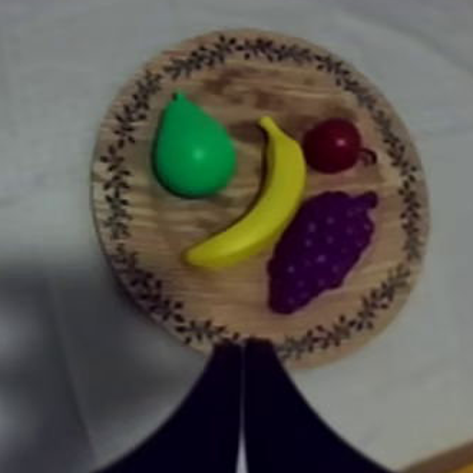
What's the green pear's width? Use cm. Roughly is fine. Say it as you would aloud.
Answer: Seven centimetres
What depth does the camera see the green pear at? Use cm. Roughly is fine. Say it as you would aloud.
Answer: Forty-one centimetres
Judging from the image, how far is the tan wooden board at (144, 244) from the green pear at (192, 151)? Use cm. Roughly is fine. Say it as you would aloud.
Answer: Eight centimetres
